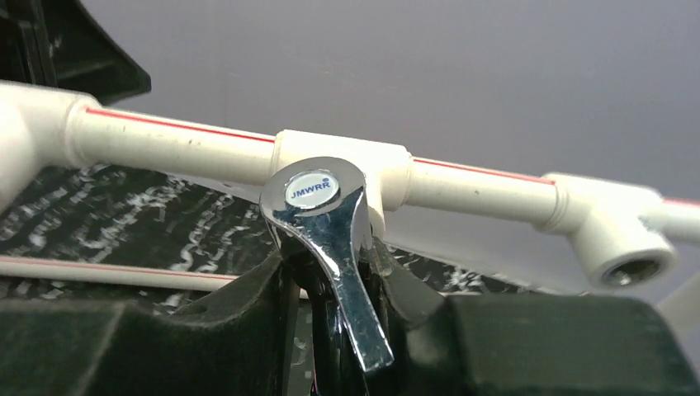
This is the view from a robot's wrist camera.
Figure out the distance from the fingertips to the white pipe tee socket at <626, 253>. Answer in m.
About 0.133 m straight-line.
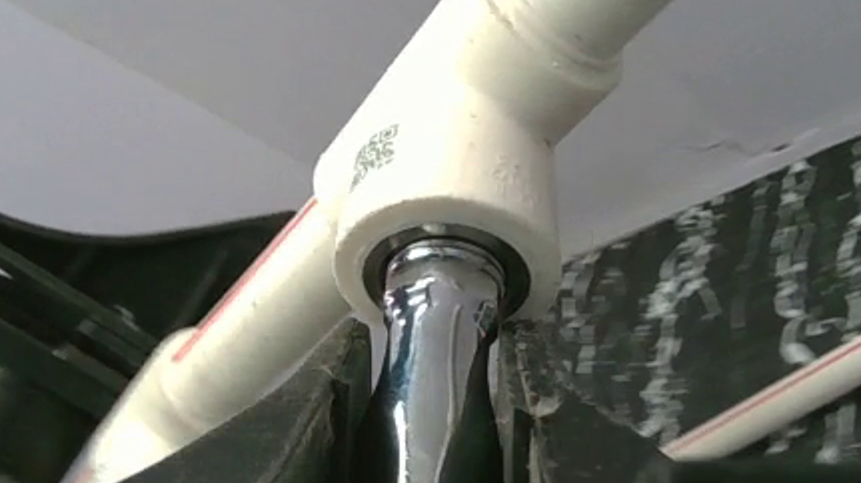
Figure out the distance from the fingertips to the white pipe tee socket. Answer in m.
About 0.031 m straight-line.
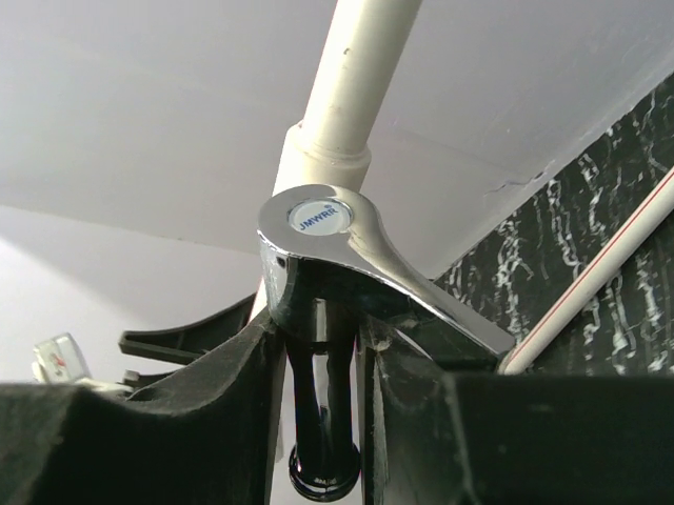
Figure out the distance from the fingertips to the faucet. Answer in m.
About 0.037 m straight-line.
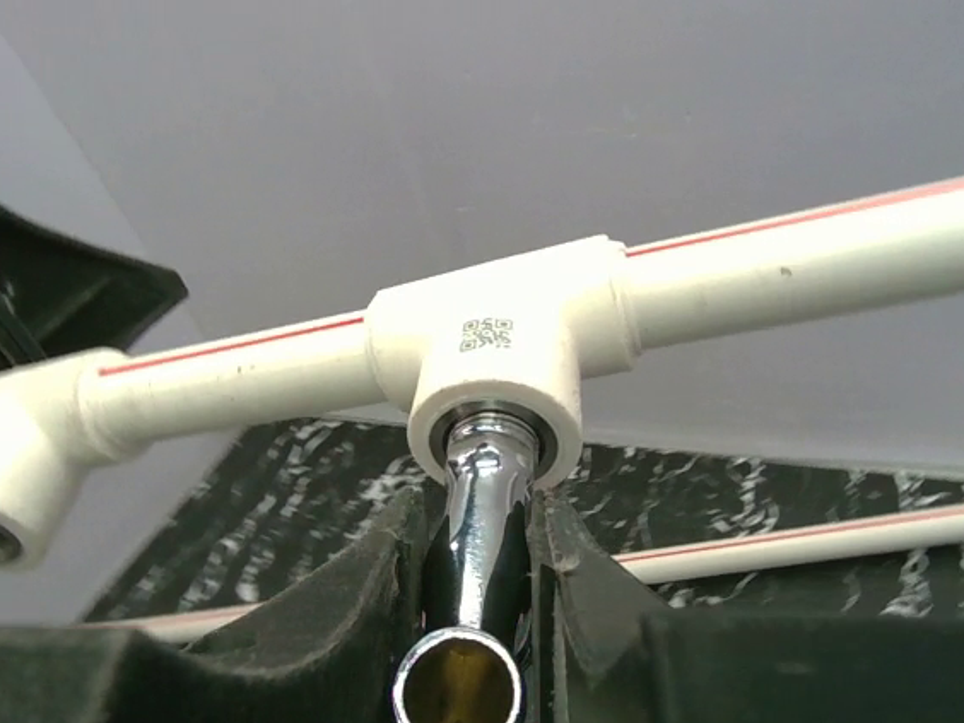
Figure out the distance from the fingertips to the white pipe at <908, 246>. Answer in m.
About 0.103 m straight-line.
